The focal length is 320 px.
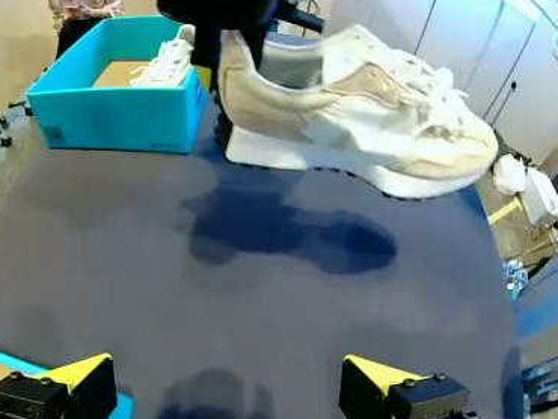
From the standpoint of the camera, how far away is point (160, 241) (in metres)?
0.435

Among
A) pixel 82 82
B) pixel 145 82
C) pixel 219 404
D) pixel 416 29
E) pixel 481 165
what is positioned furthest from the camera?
pixel 416 29

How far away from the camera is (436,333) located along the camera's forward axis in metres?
0.425

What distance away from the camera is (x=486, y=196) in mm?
1928

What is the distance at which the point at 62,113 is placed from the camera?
44.8cm

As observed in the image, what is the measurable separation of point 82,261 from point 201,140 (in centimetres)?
30.7

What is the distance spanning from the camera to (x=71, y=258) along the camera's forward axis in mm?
389

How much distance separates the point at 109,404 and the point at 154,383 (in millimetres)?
284

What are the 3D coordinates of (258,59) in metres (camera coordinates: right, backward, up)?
(-0.013, -0.244, 0.125)

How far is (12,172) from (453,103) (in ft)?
6.705

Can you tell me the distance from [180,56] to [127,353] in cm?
55.1

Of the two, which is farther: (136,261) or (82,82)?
(82,82)

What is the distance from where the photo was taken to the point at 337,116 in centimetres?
24.2

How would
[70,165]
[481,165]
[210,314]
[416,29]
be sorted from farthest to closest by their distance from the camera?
1. [416,29]
2. [70,165]
3. [210,314]
4. [481,165]

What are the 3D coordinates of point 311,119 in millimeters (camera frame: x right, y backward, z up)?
(27, -247, 71)

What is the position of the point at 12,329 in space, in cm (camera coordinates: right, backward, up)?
(-36.3, -30.2, -16.0)

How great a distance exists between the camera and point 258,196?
51.8cm

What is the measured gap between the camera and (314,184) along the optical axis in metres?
0.557

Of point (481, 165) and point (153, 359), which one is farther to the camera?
point (153, 359)

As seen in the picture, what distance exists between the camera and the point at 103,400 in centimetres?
8.0

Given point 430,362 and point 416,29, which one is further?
point 416,29

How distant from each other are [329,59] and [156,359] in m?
0.371

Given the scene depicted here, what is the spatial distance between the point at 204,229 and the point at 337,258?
0.667ft
